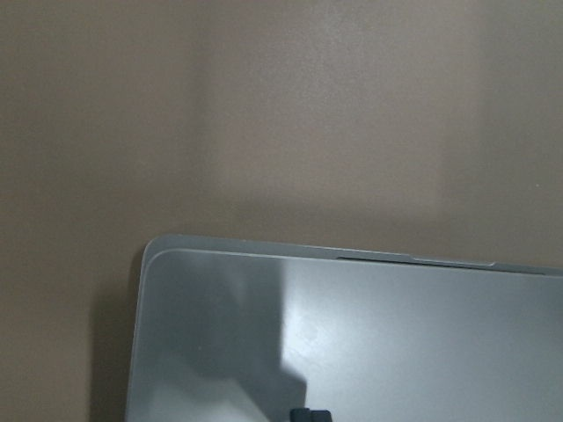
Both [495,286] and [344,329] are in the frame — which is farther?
[495,286]

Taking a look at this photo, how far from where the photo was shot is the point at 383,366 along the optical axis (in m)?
0.203

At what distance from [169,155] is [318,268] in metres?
0.085

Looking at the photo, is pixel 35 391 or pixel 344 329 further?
pixel 344 329

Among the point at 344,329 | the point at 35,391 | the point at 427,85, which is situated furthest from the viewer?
the point at 427,85

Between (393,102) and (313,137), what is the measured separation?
0.164 feet

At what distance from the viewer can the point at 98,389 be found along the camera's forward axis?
16.8 cm

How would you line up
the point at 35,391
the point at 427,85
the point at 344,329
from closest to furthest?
the point at 35,391 → the point at 344,329 → the point at 427,85

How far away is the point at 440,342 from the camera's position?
214 millimetres

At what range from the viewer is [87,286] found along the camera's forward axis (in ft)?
0.544

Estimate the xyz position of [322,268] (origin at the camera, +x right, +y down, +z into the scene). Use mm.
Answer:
(19, 26, 192)

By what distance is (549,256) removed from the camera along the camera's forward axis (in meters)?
0.252

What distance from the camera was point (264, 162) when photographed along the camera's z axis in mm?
190

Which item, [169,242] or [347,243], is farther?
[347,243]

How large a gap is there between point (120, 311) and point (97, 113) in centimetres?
8.2

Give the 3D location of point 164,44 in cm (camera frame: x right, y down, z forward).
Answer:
(-5.0, -7.2, 17.5)

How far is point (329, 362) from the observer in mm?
193

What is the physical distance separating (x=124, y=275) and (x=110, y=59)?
8.9cm

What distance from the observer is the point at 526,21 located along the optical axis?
0.800ft

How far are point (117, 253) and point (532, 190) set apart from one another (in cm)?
23.5

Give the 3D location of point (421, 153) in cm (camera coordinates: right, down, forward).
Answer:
(7.5, -3.2, 22.0)

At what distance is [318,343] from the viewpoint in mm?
191

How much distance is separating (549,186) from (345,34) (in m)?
0.159
